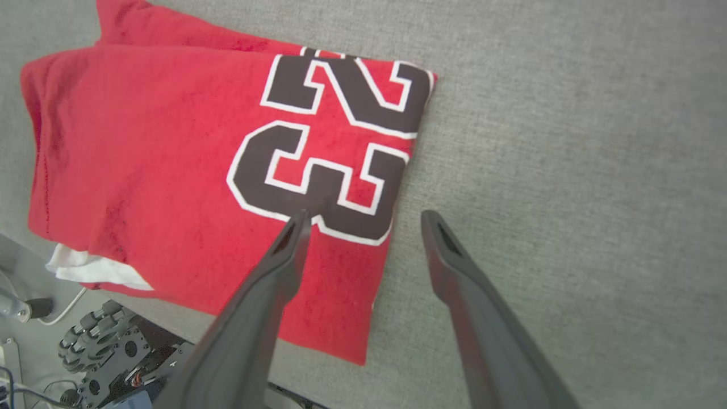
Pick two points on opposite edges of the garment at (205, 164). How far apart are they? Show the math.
Actual size ≈ 15.9 cm
Opposite edges: (171, 302), (239, 33)
Size in the image = √((239 - 171)² + (302 - 33)²) = 277 px
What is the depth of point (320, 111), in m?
0.13
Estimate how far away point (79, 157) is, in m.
0.15
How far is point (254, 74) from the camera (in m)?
0.14
